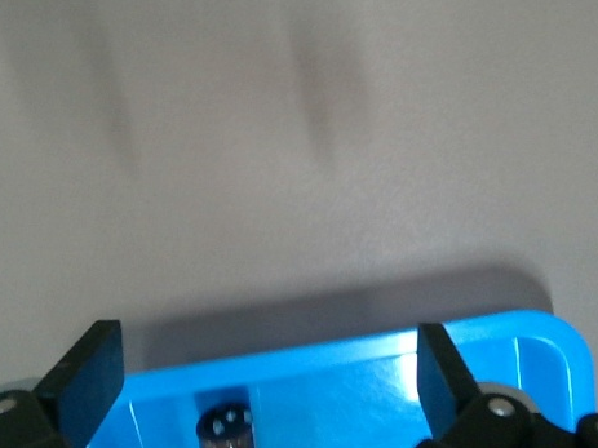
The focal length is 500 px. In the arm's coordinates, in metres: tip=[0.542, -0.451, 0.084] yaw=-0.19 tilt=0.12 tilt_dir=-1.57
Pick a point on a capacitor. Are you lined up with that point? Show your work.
Capacitor: at (227, 433)
Spot straight below the gripper: (276, 245)
Error right in the picture ≈ -0.028 m
Error up in the picture ≈ -0.093 m
Picture right, in the arm's axes = (cos(yaw), sin(yaw)) = (cos(-0.19), sin(-0.19)) = (0.982, -0.189)
Picture up, in the arm's axes = (-sin(yaw), cos(yaw)) = (0.189, 0.982)
Move = error right · picture right + error up · picture up = -0.028 · (0.982, -0.189) + (-0.093) · (0.189, 0.982) = (-0.045, -0.086) m
Target = tip + move = (0.542, -0.451) + (-0.045, -0.086) = (0.497, -0.537) m
Length of the move = √((-0.045)² + (-0.086)²) = 0.097 m
Lined up (within 0.02 m)? 0.097 ≥ 0.02, so no
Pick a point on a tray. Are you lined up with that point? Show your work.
Tray: at (504, 363)
Spot straight below the gripper: (276, 245)
Error right in the picture ≈ 0.122 m
Error up in the picture ≈ -0.071 m
Picture right, in the arm's axes = (cos(yaw), sin(yaw)) = (cos(-0.19), sin(-0.19)) = (0.982, -0.189)
Picture up, in the arm's axes = (-sin(yaw), cos(yaw)) = (0.189, 0.982)
Move = error right · picture right + error up · picture up = 0.122 · (0.982, -0.189) + (-0.071) · (0.189, 0.982) = (0.106, -0.093) m
Target = tip + move = (0.542, -0.451) + (0.106, -0.093) = (0.648, -0.544) m
Length of the move = √(0.106² + (-0.093)²) = 0.141 m
Lined up (within 0.02 m)? 0.141 ≥ 0.02, so no
